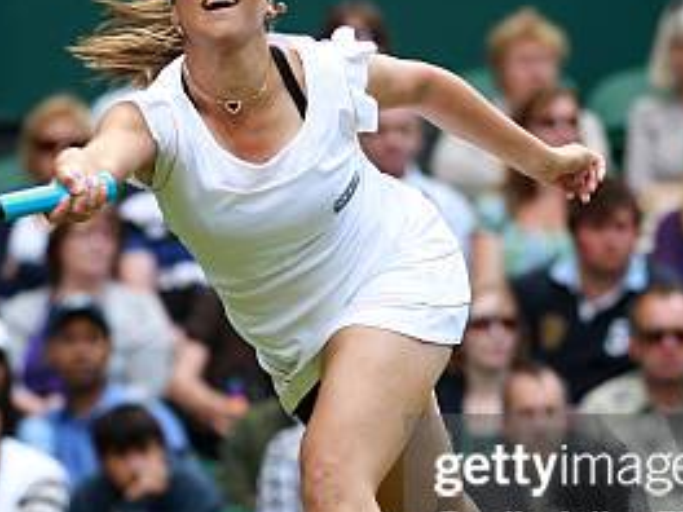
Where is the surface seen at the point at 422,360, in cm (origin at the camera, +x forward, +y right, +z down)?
(651, 16, 20)

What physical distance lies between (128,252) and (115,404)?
1.02 metres

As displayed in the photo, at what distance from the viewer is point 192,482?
9874 mm

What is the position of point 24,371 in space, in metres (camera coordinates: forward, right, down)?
(10.70, -1.01, 0.37)

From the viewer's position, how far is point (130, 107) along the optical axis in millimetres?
6298

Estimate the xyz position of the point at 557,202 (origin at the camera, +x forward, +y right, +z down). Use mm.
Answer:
(11087, 711, -174)

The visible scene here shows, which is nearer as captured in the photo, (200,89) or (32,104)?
(200,89)

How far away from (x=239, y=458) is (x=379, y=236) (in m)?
3.57

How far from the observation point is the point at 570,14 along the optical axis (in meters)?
13.2

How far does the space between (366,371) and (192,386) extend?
4.34 meters

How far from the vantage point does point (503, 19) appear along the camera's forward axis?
13.2 m

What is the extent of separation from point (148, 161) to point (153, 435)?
3.53 metres

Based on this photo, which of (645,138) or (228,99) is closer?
(228,99)

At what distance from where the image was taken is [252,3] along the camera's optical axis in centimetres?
643

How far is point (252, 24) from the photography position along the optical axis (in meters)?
6.43

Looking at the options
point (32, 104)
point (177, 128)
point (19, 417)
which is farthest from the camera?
point (32, 104)

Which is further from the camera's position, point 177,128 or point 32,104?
point 32,104

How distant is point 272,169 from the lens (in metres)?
6.43

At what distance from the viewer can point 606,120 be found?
12098 mm

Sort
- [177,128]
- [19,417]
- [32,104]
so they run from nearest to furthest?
[177,128] → [19,417] → [32,104]

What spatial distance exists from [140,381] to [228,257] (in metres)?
4.29

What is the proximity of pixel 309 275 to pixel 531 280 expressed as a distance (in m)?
4.10

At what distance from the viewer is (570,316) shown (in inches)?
413
